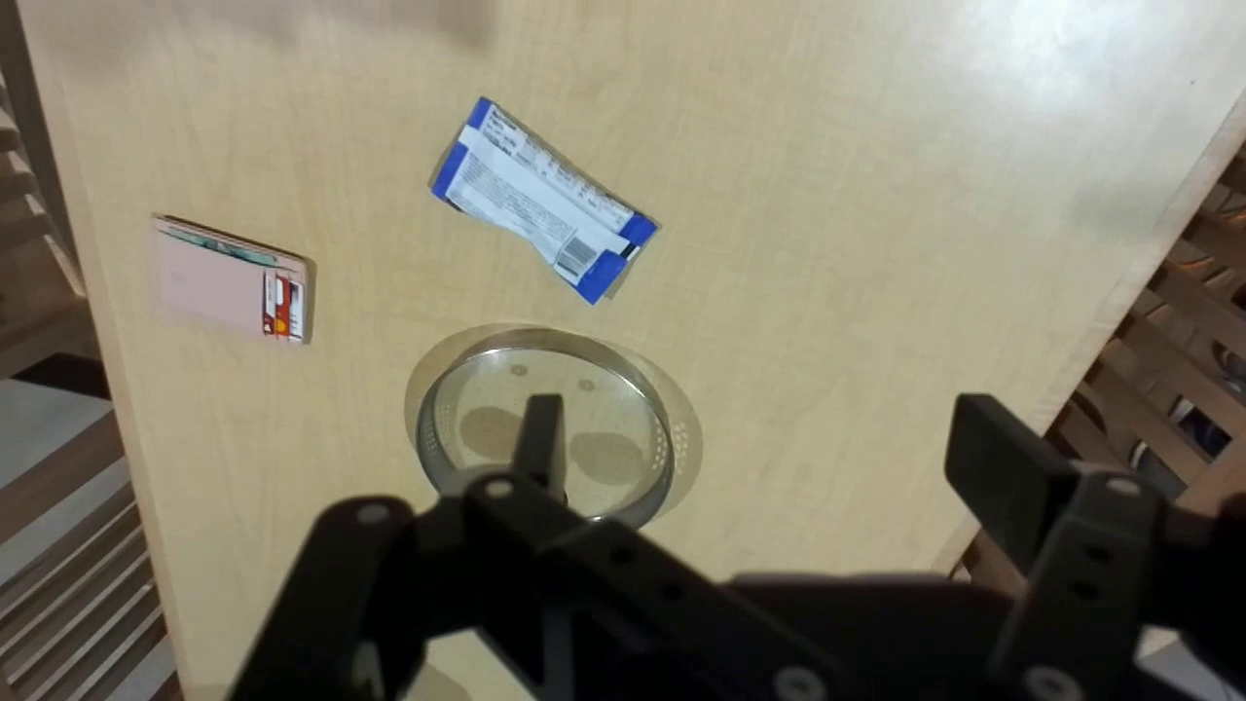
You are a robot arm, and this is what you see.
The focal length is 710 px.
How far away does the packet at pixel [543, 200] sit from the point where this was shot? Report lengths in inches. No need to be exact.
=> Roughly 18 in.
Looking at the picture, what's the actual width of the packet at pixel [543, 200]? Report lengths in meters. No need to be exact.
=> About 0.06 m.
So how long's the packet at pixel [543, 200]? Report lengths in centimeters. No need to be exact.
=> Best guess, 14 cm.
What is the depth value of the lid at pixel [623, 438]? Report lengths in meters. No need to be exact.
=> It's roughly 0.58 m from the lens.
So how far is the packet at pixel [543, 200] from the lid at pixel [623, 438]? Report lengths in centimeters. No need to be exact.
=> They're about 21 cm apart.
